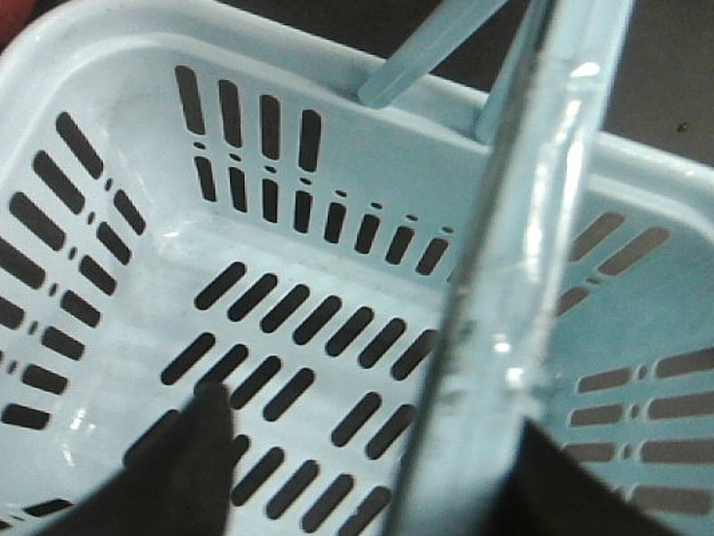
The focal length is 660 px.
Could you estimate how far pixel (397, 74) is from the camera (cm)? I'd say 19.8 centimeters.
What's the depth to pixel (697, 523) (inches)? Approximately 8.6 inches.
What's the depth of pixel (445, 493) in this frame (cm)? Somewhere near 9.6 centimeters.
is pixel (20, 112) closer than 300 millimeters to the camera Yes
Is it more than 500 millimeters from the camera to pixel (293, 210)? No
